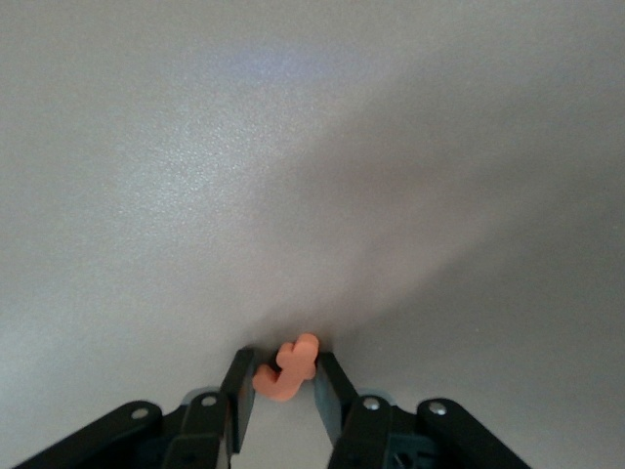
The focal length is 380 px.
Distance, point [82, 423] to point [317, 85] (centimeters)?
About 18.3 cm.
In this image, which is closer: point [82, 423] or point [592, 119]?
Point [592, 119].
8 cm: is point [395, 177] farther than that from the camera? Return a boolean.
True
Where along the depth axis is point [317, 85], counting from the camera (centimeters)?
About 13.4 cm.
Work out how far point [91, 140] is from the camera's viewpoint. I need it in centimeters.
About 14.7 cm.
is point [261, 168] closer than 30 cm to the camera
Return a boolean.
True
